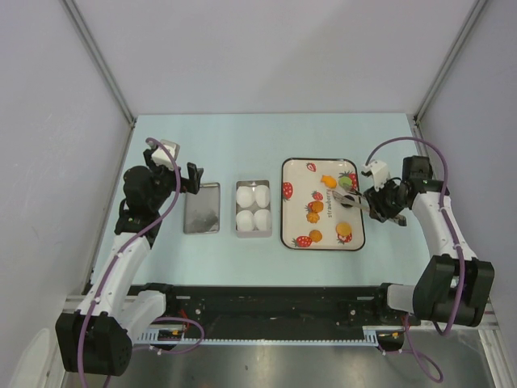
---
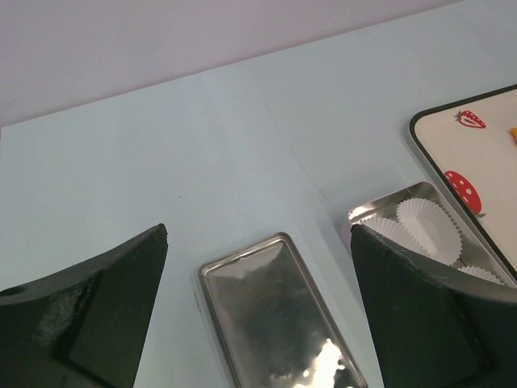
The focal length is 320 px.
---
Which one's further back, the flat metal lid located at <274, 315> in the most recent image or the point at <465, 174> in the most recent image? The point at <465, 174> in the most recent image
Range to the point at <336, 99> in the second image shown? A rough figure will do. 51 cm
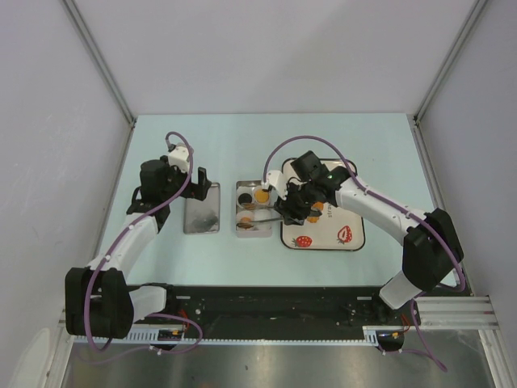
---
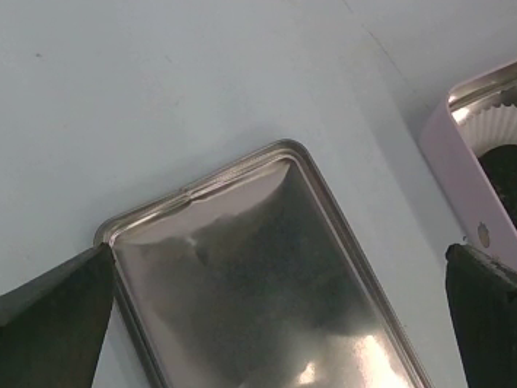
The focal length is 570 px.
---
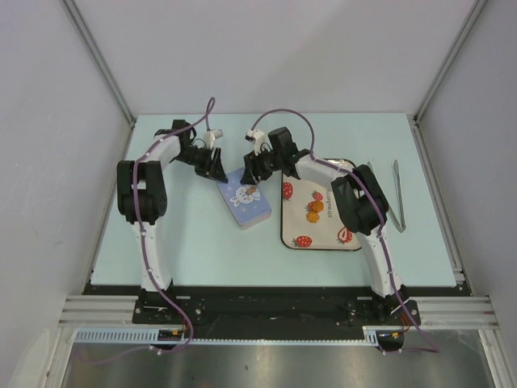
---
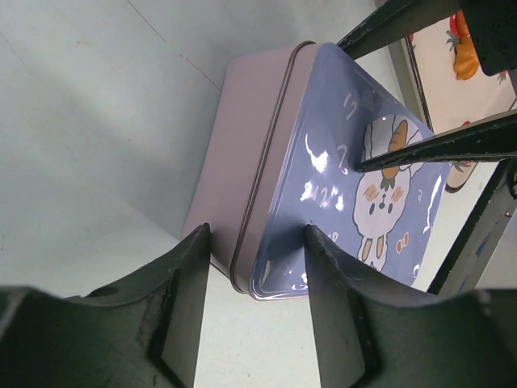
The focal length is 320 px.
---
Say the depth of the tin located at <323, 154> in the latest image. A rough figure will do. 15 cm
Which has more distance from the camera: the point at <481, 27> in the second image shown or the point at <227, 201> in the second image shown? The point at <481, 27> in the second image shown
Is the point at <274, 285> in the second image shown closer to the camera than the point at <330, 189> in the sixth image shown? No
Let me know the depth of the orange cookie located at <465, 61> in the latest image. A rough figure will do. 32 cm
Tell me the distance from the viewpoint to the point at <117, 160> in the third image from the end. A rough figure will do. 31 cm
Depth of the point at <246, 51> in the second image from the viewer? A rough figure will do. 55 cm
